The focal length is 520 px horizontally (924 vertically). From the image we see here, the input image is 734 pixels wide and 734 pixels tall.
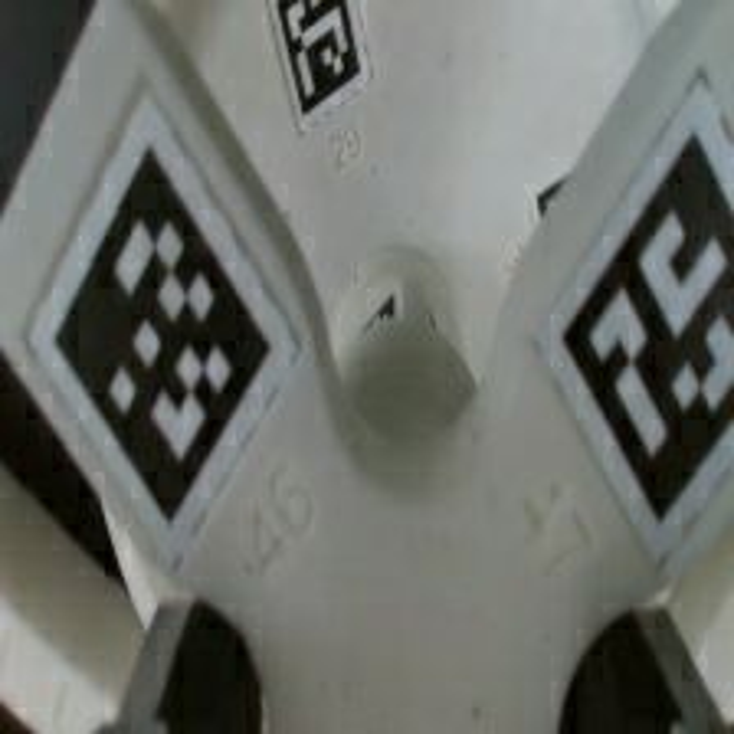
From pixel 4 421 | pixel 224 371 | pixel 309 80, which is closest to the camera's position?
pixel 224 371

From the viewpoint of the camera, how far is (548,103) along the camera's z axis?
0.541ft

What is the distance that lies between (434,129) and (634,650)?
120mm

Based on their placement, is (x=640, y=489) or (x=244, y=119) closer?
(x=640, y=489)

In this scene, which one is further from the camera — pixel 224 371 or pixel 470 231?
pixel 470 231

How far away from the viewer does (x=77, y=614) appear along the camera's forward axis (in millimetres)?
185

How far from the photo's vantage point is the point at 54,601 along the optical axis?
0.182 m

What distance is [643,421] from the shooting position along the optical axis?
0.062m

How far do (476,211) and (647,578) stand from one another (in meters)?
0.114

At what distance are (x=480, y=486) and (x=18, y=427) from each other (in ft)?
0.631

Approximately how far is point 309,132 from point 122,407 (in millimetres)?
117

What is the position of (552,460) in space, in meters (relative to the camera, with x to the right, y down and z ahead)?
(0.022, 0.007, 0.064)

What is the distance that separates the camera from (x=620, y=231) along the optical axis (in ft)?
0.190

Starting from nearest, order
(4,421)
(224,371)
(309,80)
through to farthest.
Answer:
(224,371) < (309,80) < (4,421)

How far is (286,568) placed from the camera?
6.8cm

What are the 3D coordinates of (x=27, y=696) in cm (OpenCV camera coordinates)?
(-11.8, 6.5, 17.8)

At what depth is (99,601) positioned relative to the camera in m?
0.192

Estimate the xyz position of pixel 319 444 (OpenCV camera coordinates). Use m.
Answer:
(-0.007, 0.006, 0.064)

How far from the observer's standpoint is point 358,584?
6.8 cm

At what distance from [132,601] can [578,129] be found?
0.611ft

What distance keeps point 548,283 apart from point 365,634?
0.035 metres

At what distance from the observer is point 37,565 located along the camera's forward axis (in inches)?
7.22

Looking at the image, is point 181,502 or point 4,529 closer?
point 181,502
